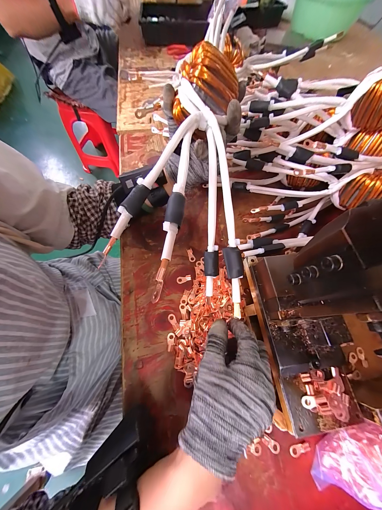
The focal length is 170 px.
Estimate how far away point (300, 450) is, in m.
0.213
